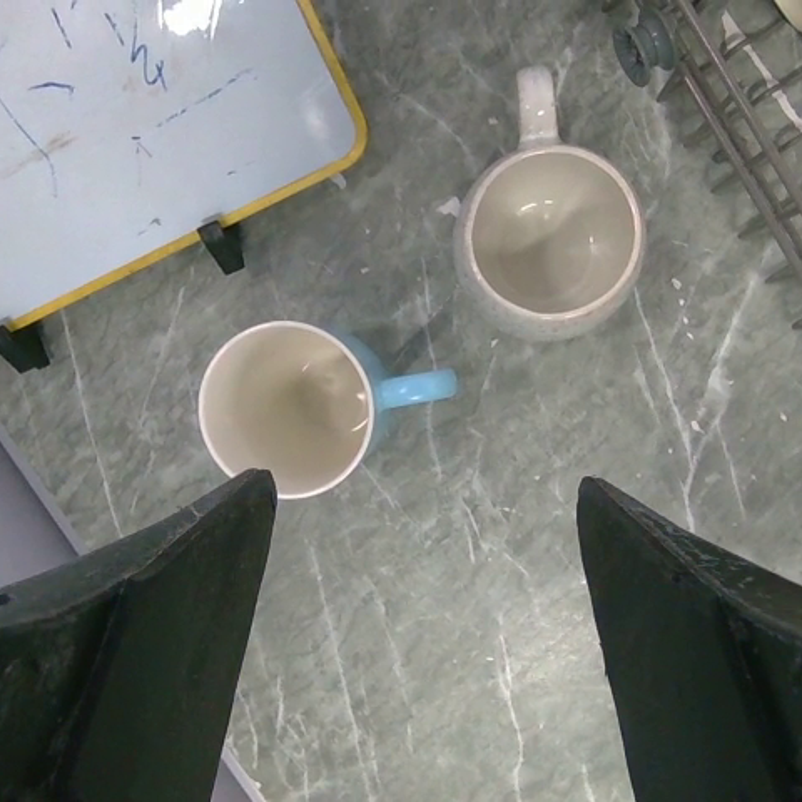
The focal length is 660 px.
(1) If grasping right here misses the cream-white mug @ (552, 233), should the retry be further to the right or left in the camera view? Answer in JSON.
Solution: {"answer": "right"}
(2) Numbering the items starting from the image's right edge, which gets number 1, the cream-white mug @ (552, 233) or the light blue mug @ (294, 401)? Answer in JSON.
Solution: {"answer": "the cream-white mug"}
